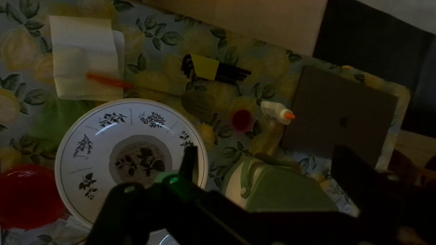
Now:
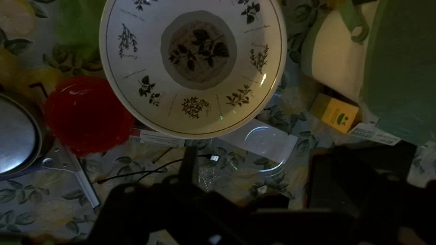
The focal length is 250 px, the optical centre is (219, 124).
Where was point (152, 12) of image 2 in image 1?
[112, 130]
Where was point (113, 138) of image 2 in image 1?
[41, 219]
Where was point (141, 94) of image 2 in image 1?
[80, 187]
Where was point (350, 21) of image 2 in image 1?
[242, 181]
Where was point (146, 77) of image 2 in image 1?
[90, 173]
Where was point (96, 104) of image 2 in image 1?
[39, 186]
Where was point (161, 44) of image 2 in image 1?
[112, 152]
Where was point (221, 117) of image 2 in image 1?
hidden
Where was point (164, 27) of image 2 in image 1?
[118, 140]
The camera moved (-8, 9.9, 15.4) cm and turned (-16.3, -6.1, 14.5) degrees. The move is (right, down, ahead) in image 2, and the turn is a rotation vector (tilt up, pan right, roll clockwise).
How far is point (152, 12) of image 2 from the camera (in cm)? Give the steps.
In image 1: (112, 130)
Lens distortion: small
Corrected for the turn = (112, 130) rotated by (16.3, 6.1, -14.5) degrees = (136, 83)
Parallax in y = 83 - 12 = 71 px
Pixels from centre = 83 - 124 = -41 px
Depth = (focal length * move down - pixels from centre * move ahead) / parallax = (250 * 9.9 - (-41) * 15.4) / 71 = (2475 - (-631.4)) / 71 = 3106.4 / 71 = 43.8 cm
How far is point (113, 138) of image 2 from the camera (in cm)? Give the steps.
In image 1: (41, 219)
Lens distortion: small
Corrected for the turn = (41, 219) rotated by (16.3, 6.1, -14.5) degrees = (107, 173)
Parallax in y = 173 - 138 = 35 px
Pixels from centre = 173 - 124 = 49 px
Depth = (focal length * move down - pixels from centre * move ahead) / parallax = (250 * 9.9 - 49 * 15.4) / 35 = (2475 - 754.6) / 35 = 1720.4 / 35 = 49.2 cm
